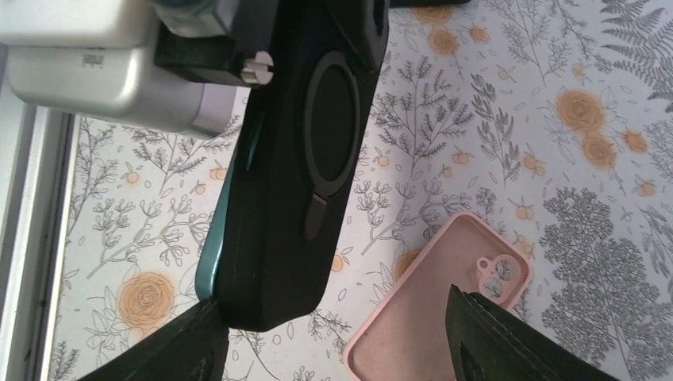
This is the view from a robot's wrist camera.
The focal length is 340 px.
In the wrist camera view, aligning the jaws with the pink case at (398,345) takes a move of four centimetres to the right and thirteen centimetres down.
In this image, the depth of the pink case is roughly twenty-five centimetres.
